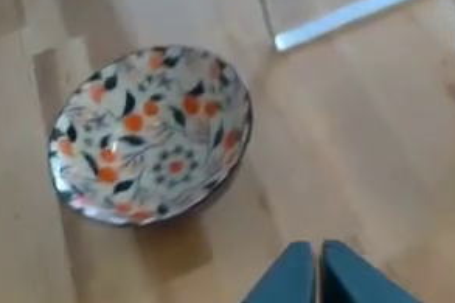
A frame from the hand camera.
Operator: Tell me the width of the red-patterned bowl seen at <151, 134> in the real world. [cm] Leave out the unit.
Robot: 12.0
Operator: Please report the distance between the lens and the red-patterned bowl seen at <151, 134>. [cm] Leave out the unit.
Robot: 33.4
